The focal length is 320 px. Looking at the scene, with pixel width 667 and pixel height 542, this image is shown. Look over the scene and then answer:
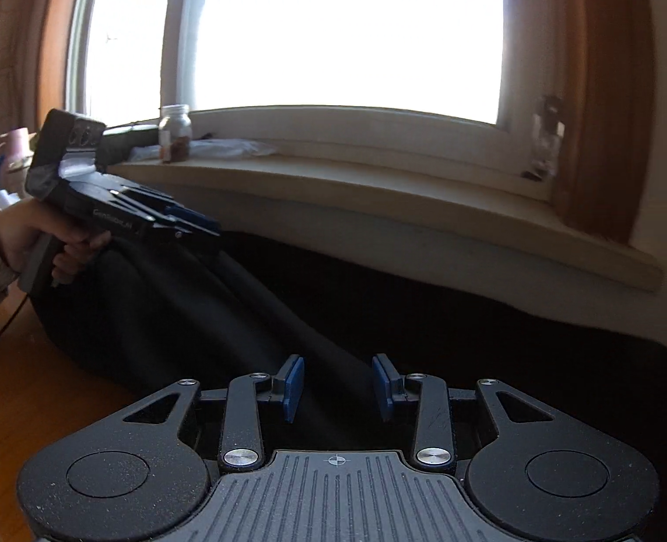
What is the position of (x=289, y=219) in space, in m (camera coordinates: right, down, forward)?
(-0.058, -0.068, 0.430)

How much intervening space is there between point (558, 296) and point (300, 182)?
0.313 m

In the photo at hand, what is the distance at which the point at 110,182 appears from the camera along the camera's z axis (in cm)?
21.4

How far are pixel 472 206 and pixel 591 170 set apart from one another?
0.141m

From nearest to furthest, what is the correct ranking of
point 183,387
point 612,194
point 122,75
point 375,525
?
point 375,525 → point 183,387 → point 612,194 → point 122,75

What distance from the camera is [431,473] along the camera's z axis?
5.1 cm

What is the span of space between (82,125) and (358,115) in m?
0.357

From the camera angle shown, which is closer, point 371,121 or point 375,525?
point 375,525

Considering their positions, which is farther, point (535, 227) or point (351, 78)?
point (351, 78)

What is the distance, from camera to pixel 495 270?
33.0 cm

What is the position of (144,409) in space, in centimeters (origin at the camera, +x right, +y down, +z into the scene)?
(-4.9, 3.5, 6.9)

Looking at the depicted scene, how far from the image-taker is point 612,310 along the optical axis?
26.4cm

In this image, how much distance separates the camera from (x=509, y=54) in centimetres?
31.8

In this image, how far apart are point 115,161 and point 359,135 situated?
430mm

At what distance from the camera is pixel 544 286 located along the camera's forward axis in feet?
0.987

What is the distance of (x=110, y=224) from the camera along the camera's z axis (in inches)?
7.30

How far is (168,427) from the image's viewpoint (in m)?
0.061

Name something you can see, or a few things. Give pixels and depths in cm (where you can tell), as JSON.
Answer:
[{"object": "table", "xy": [33, 385]}, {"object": "windowsill", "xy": [375, 188], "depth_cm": 32.7}, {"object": "black garment", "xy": [200, 306]}]
